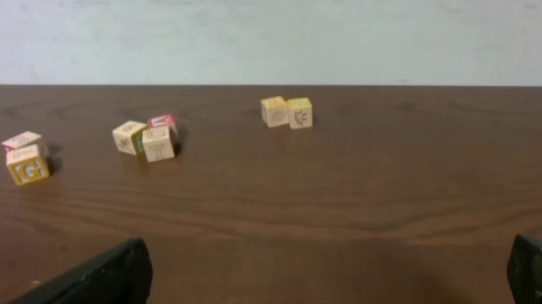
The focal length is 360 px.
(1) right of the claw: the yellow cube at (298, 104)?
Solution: No
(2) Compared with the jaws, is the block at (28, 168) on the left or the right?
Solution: Left
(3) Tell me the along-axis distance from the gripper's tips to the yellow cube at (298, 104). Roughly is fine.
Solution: 0.39 meters
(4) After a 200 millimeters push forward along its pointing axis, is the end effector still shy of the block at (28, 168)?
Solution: Yes
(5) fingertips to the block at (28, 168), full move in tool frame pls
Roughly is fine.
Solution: 0.32 meters to the left; 0.13 meters down; 0.27 meters forward
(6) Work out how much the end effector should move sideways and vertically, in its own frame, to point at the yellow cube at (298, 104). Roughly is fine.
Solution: 0.03 meters to the left; 0.10 meters down
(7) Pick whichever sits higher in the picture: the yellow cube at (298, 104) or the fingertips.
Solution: The yellow cube at (298, 104)
